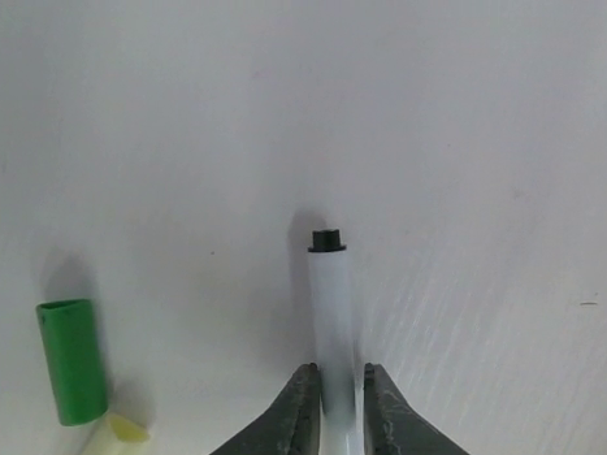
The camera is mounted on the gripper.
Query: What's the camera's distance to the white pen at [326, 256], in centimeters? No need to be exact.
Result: 14 cm
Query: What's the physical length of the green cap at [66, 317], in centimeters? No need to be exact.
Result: 3 cm
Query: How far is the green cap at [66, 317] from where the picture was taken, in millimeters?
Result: 134 mm
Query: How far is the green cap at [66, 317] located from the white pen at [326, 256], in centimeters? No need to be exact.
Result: 6 cm
